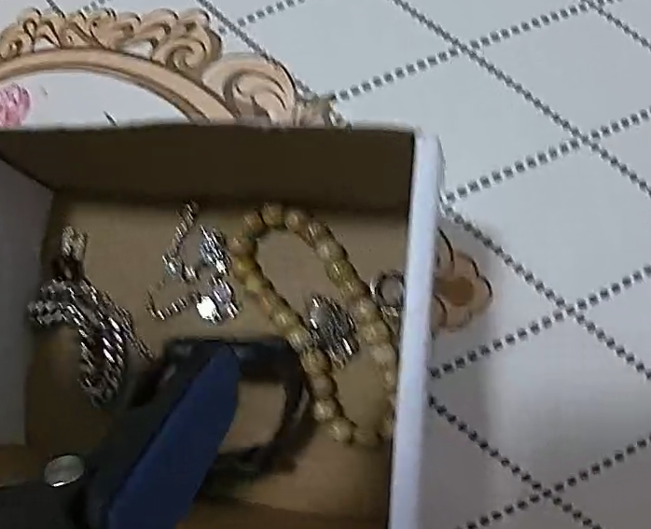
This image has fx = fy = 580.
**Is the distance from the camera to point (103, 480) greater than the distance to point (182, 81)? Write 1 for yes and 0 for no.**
0

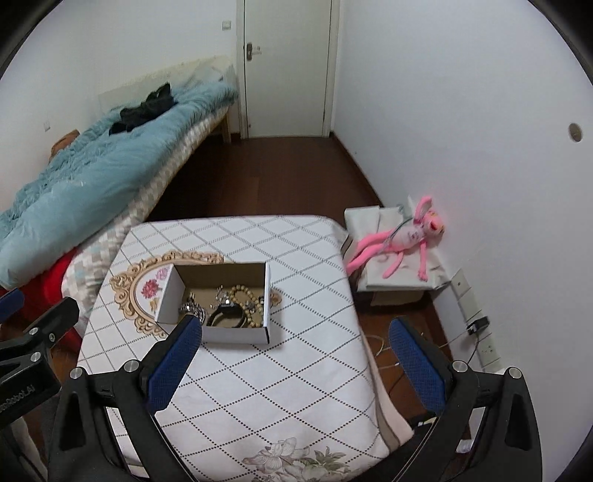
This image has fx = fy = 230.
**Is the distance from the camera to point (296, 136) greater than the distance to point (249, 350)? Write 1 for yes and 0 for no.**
1

